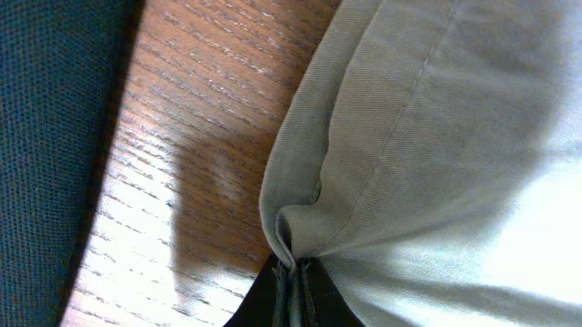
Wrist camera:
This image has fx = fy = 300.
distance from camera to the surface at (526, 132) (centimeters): 9.4
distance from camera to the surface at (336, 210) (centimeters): 9.2
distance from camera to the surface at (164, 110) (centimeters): 8.3
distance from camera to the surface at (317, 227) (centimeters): 9.0
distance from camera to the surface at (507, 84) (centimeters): 9.0
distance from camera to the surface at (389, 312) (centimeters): 10.3
